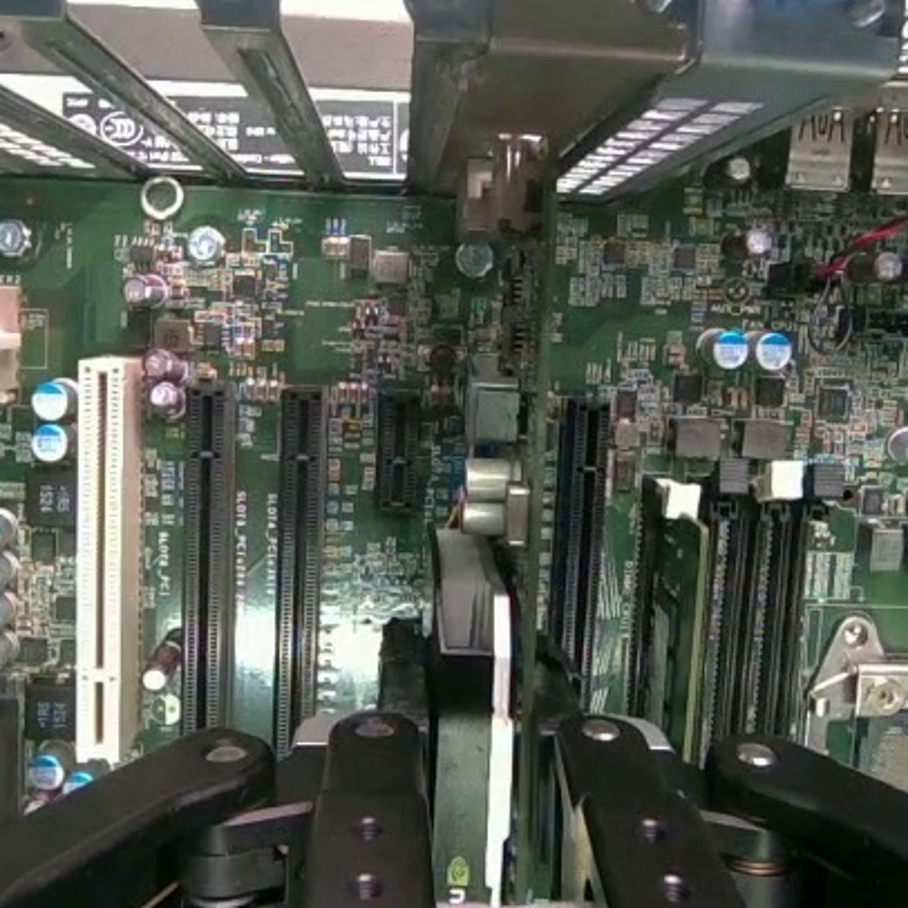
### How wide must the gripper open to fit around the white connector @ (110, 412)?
My estimate is 1.3 centimeters.

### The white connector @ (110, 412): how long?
Around 8.6 centimeters long.

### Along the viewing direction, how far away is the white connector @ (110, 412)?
Depth: 18.2 centimeters.

